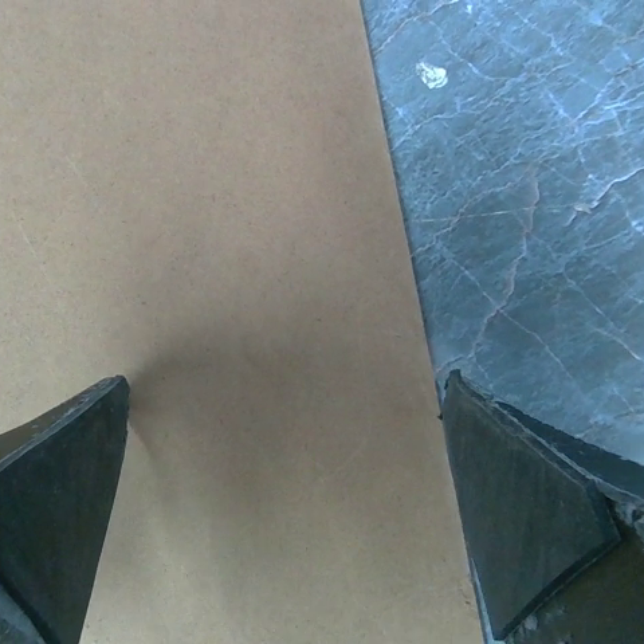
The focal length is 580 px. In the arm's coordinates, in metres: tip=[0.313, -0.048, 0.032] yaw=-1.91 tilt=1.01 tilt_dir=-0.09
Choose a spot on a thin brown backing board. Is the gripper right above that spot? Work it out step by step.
Thin brown backing board: pixel (62, 195)
Where the gripper would land: (319, 386)
Error right in the picture ~ -0.100 m
Error up in the picture ~ 0.070 m
Picture right, in the arm's axes = (cos(yaw), sin(yaw)) = (cos(-1.91), sin(-1.91)) = (-0.333, -0.943)
Picture up, in the arm's axes = (-sin(yaw), cos(yaw)) = (0.943, -0.333)
Move = error right * picture right + error up * picture up = -0.100 * (-0.333, -0.943) + 0.070 * (0.943, -0.333) = (0.099, 0.071) m
New position = tip + move = (0.313, -0.048) + (0.099, 0.071) = (0.412, 0.023) m
Length of the move = sqrt(0.099**2 + 0.071**2) = 0.122 m
Lined up (within 0.02 m)? 0.122 >= 0.02, so no
